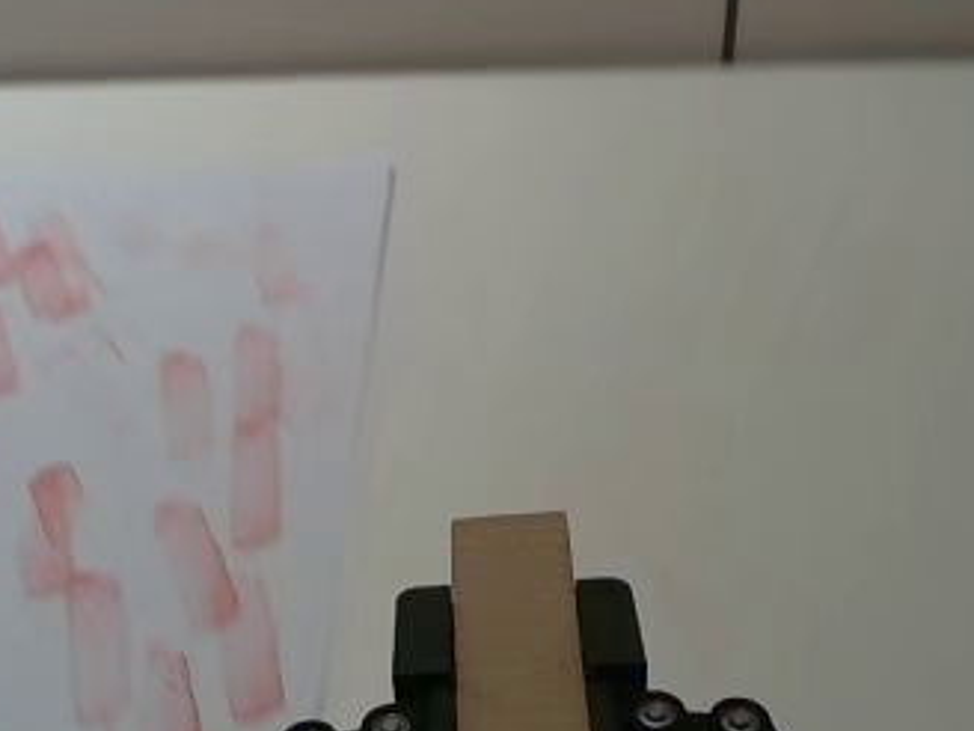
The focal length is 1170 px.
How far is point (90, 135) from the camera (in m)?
0.422
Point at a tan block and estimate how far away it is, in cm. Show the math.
Location: (515, 690)
Edge pixels: (456, 690), (586, 683)
Span in the image = √((586 - 456)² + (690 - 683)²) = 130 px
True span ≈ 1.7 cm
Depth = focal length × true span / span in the image = 1170 × 1.7 / 130 = 15.3 cm
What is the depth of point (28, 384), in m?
0.340
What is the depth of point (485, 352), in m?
0.341
